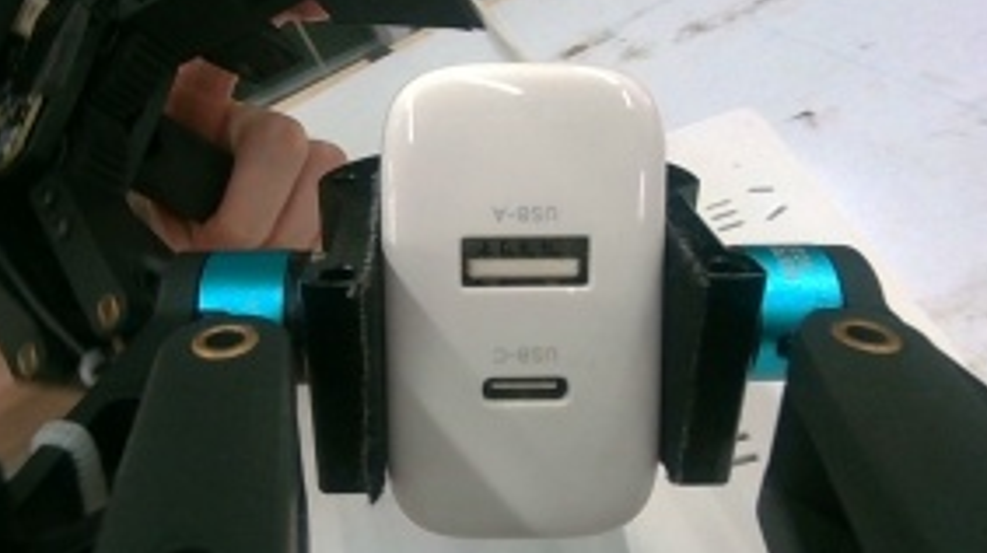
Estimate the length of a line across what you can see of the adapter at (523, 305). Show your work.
Actual size ≈ 5.8 cm
Opposite edges: (523, 64), (523, 533)
Apparent size = 533 - 64 = 469 px
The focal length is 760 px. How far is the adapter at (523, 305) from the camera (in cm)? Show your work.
Distance = focal length * actual size / apparent size = 760 * 5.8 / 469 = 9.4 cm
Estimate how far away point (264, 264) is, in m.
0.09
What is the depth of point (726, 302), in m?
0.08
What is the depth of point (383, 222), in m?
0.09
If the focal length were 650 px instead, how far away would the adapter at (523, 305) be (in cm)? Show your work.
Distance = focal length * actual size / apparent size = 650 * 5.8 / 469 = 8.0 cm
